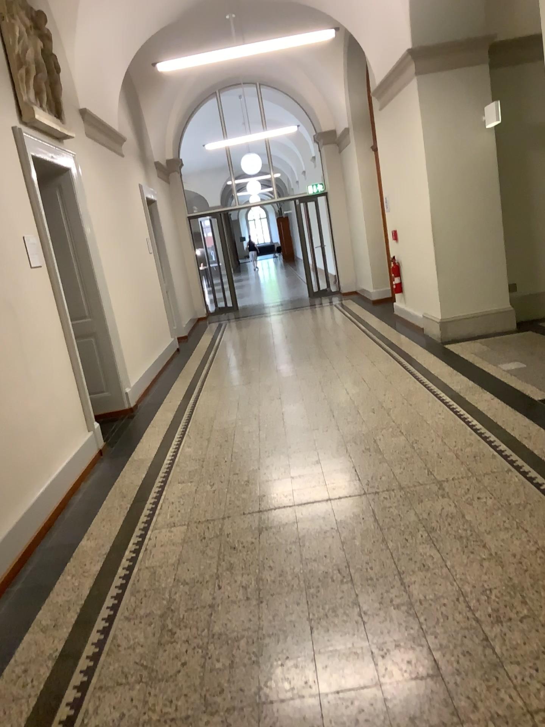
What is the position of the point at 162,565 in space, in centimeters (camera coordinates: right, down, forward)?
(-55, 99, 294)

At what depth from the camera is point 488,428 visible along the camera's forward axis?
3.98 metres

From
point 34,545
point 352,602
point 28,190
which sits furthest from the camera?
point 28,190

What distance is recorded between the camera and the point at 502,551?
2590 millimetres

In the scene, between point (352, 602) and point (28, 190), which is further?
point (28, 190)

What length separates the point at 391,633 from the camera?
2.19 m

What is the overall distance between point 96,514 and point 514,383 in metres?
3.30

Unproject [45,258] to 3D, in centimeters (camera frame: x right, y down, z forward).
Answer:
(-162, -73, 428)

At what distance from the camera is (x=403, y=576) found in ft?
8.29

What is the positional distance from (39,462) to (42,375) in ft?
2.03

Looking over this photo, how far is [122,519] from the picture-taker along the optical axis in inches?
138

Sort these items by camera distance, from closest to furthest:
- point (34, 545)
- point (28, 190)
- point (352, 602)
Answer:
1. point (352, 602)
2. point (34, 545)
3. point (28, 190)

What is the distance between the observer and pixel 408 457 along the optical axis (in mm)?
3734

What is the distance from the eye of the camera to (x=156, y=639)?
2.39 metres

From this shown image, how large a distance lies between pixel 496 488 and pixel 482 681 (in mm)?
1376

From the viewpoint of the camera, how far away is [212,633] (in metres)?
2.36

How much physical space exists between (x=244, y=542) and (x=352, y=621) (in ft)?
2.83

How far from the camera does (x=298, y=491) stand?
11.6 ft

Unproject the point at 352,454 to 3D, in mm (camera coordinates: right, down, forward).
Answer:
(514, 609, 3949)

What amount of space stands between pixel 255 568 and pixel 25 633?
1014mm

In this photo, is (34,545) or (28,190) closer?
(34,545)

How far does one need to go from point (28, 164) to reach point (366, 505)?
3235mm
